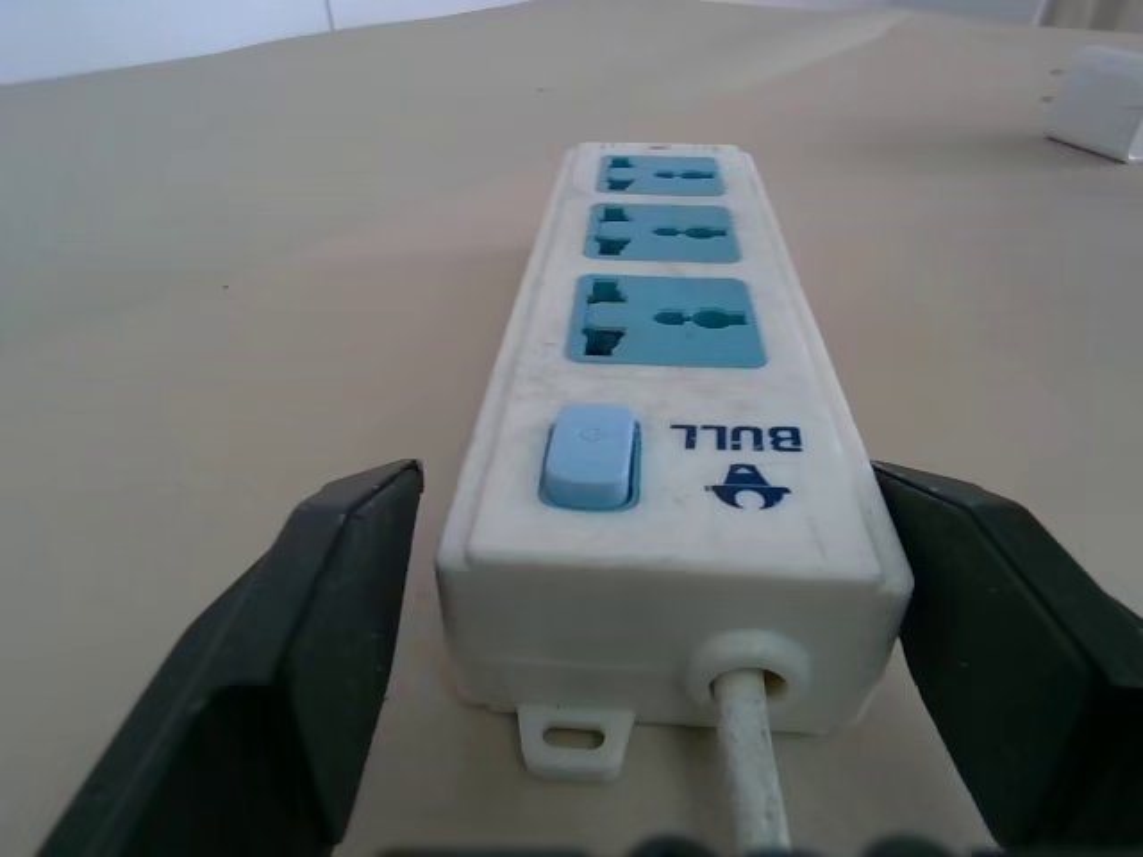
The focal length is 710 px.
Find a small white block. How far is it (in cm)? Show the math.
Location: (1099, 99)
Edge pixels: (1093, 47), (1093, 152)
Span in the image = 152 - 47 = 105 px
True span ~ 4.3 cm
Depth = focal length * true span / span in the image = 710 * 4.3 / 105 = 29.1 cm
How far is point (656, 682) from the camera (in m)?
0.093
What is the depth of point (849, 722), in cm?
9.7
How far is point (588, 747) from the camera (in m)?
0.097
